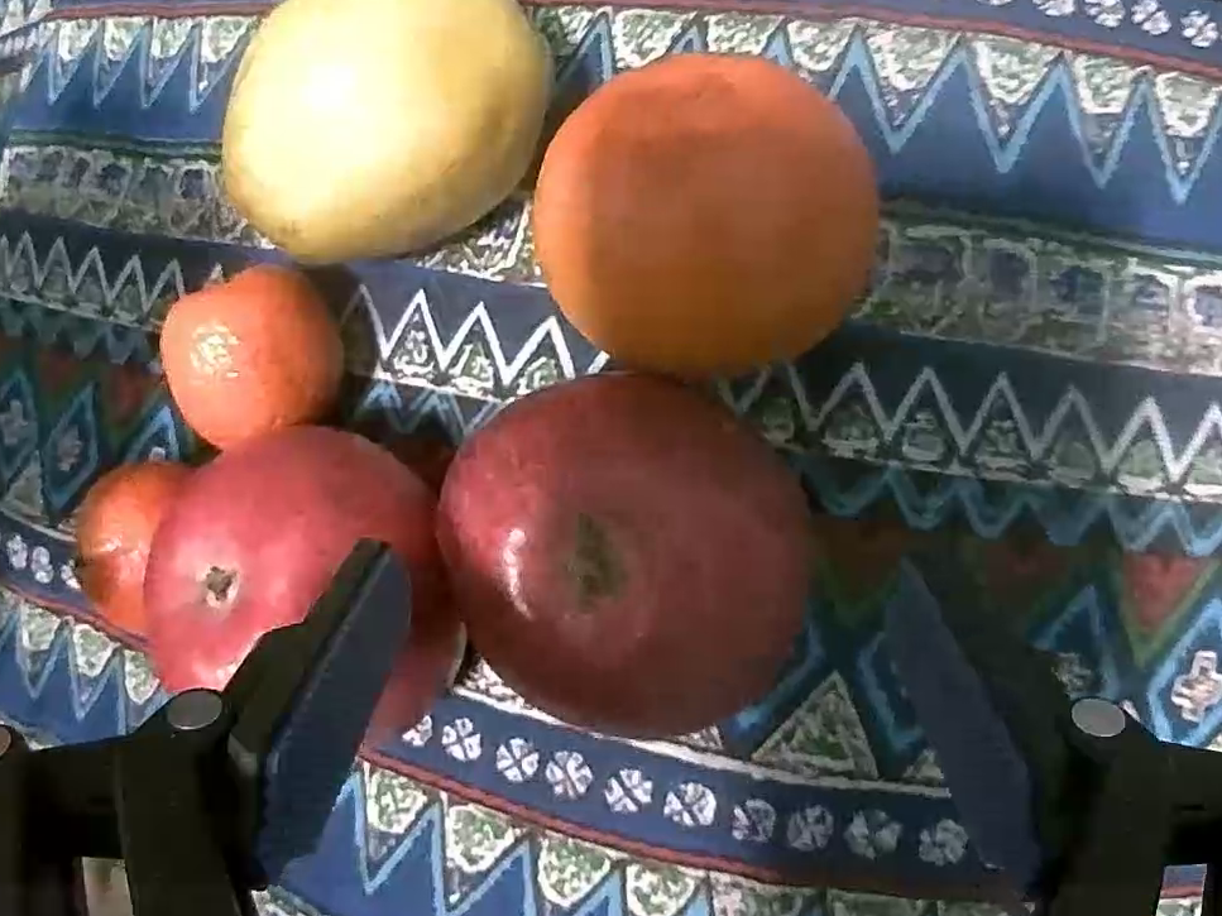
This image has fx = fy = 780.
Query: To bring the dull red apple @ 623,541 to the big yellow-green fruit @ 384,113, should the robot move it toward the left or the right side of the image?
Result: left
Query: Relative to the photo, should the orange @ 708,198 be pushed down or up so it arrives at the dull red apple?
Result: down
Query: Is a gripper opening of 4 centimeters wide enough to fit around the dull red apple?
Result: no
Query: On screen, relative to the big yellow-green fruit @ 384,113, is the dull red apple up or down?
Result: down
